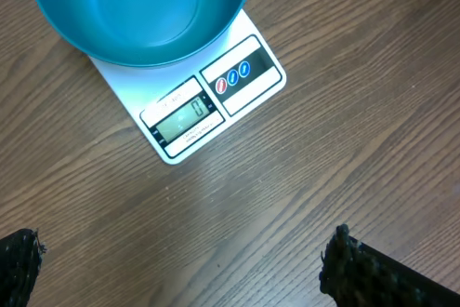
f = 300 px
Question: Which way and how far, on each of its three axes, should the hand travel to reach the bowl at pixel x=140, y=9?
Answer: left by 46 mm, up by 57 mm, forward by 245 mm

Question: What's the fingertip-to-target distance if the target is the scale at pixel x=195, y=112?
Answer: 215 mm

